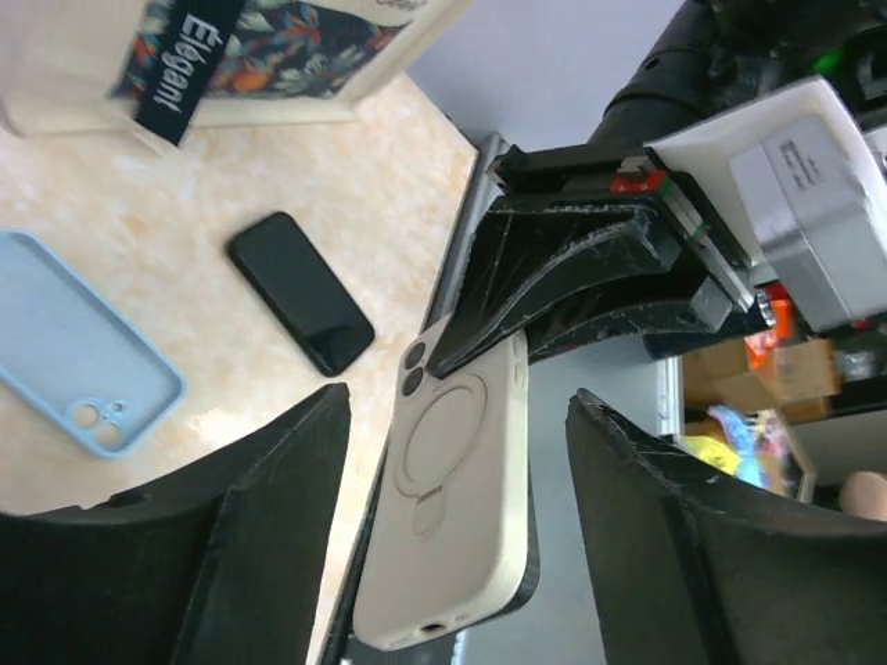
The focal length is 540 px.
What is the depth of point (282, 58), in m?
0.426
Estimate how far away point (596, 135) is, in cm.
21.5
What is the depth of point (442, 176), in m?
0.714
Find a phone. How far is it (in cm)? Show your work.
Location: (272, 252)
Edge pixels: (251, 226), (356, 357)
Span in the image = sqrt((356 - 251)^2 + (357 - 226)^2) = 168 px
Physical span: about 14.8 cm
Distance = focal length * physical span / span in the image = 540 * 14.8 / 168 = 47.6 cm
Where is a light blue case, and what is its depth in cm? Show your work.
Location: (72, 356)
Edge pixels: (18, 391), (104, 301)
Span in the image = sqrt((104 - 18)^2 + (391 - 301)^2) = 124 px
Physical span: about 7.7 cm
Distance = focal length * physical span / span in the image = 540 * 7.7 / 124 = 33.5 cm
